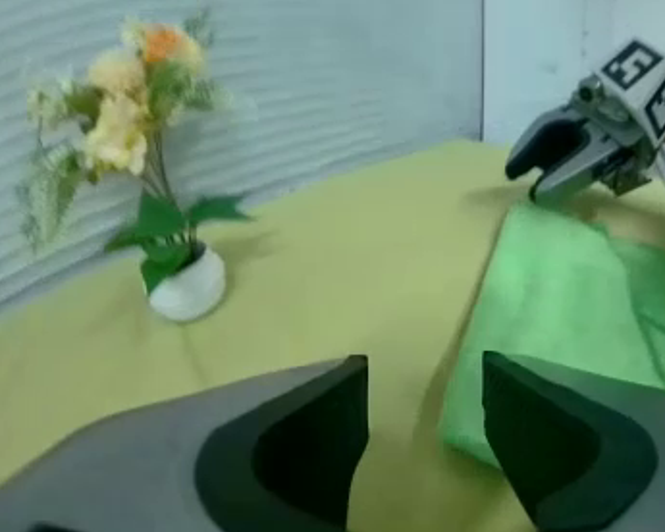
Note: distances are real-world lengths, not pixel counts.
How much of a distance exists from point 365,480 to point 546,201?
0.274 m

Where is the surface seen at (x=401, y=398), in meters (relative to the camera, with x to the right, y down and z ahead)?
(0.034, 0.071, 0.150)

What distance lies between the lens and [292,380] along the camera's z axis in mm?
90

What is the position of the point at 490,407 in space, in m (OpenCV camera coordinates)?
(0.051, 0.052, 0.089)

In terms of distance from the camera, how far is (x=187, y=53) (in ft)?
0.738

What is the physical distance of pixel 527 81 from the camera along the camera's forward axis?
67.2 centimetres

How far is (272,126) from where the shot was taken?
1.316ft

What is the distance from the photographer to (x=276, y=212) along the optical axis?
14.50 inches

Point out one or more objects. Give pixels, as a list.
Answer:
- towel [579,309]

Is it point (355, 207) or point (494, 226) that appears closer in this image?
point (494, 226)

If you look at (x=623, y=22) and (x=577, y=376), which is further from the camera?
(x=623, y=22)

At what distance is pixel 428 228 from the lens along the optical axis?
0.913 ft

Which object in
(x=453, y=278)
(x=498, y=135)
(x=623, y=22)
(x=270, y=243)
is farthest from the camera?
(x=623, y=22)

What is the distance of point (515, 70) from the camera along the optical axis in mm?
616

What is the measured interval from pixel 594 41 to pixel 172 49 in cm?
206.0

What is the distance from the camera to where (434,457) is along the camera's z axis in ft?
0.397

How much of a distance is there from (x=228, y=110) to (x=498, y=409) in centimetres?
42.2

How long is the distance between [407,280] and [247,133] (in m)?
0.311
